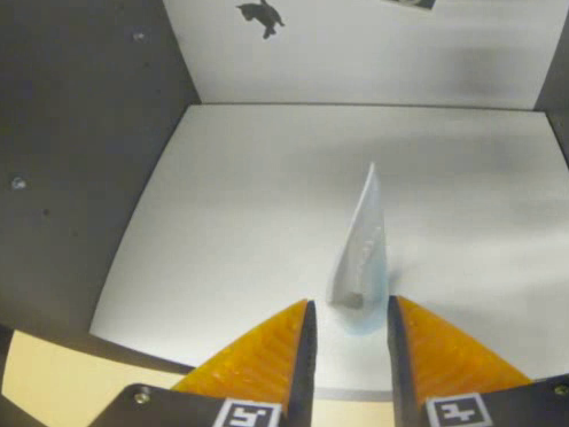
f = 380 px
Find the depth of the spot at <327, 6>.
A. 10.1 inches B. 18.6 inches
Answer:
A. 10.1 inches
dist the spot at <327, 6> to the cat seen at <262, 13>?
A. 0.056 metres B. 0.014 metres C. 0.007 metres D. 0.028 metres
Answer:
A. 0.056 metres
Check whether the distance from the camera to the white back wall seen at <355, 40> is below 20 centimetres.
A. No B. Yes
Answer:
A. No
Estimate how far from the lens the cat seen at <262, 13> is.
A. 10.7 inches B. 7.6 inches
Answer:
A. 10.7 inches
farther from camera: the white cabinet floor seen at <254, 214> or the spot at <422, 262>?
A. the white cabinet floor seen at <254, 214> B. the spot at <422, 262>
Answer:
A. the white cabinet floor seen at <254, 214>
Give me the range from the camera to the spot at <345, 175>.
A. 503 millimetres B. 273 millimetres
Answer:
B. 273 millimetres
